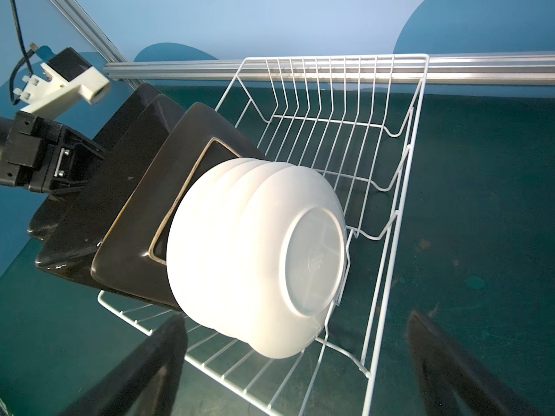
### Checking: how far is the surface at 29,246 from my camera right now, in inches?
24.1

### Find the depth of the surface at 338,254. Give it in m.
0.294

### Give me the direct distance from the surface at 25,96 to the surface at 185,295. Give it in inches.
10.1

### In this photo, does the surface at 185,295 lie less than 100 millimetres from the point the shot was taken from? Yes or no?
no

